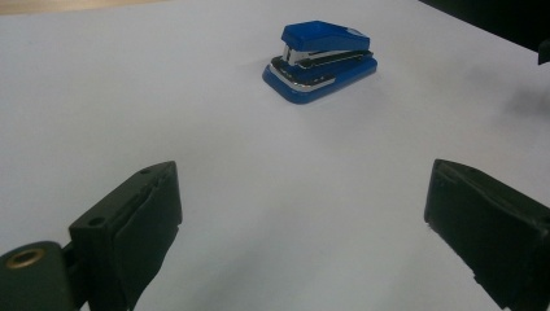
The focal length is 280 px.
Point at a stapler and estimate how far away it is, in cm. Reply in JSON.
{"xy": [326, 61], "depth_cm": 26.5}
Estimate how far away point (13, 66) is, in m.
0.224
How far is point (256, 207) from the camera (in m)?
0.177
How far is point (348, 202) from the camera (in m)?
0.192
